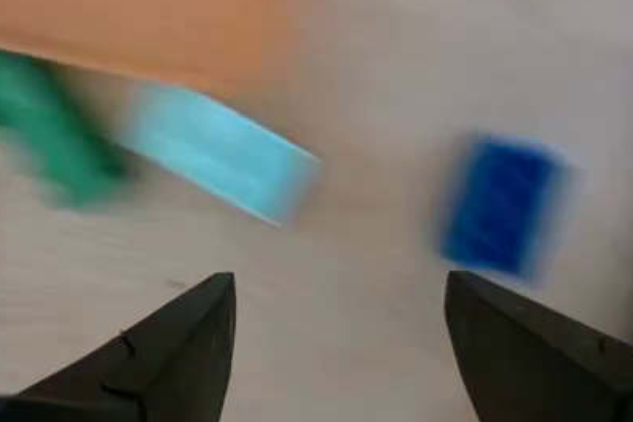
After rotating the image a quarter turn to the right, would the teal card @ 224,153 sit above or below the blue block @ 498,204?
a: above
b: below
a: above
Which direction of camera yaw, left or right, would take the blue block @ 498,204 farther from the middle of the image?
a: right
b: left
b: left
